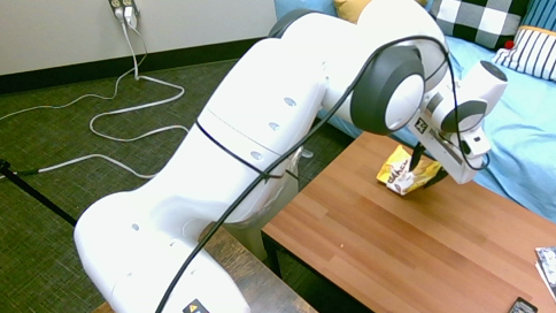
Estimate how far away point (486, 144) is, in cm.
96.2
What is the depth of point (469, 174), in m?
0.968
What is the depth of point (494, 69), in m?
0.870
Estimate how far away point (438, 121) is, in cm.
85.5
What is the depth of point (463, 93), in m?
0.838
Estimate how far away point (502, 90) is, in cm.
87.7
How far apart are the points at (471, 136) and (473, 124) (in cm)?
8.0
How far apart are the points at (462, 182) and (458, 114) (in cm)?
21.6
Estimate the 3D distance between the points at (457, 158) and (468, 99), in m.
0.192
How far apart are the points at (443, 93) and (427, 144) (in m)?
0.223
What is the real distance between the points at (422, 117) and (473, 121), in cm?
18.9
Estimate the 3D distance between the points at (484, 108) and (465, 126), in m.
0.048
